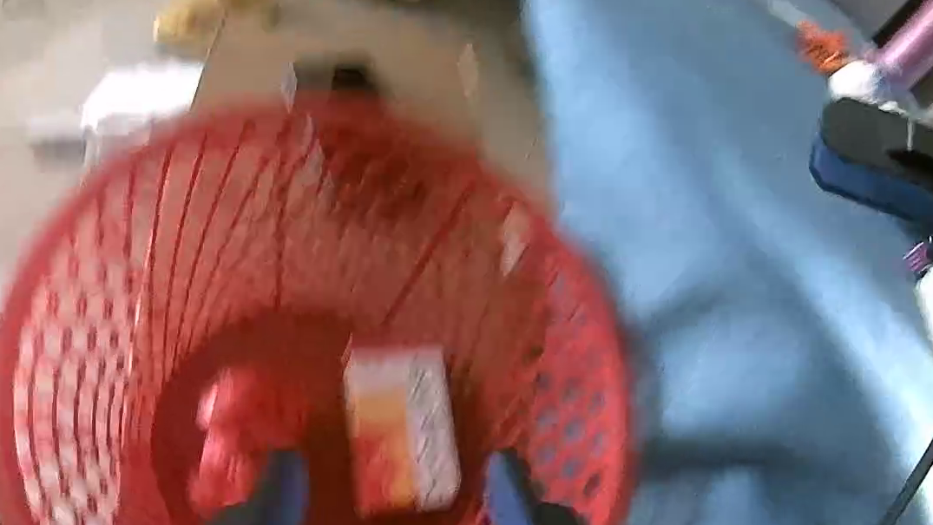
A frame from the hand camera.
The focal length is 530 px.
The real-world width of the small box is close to 5 centimeters.
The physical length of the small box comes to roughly 8 centimeters.
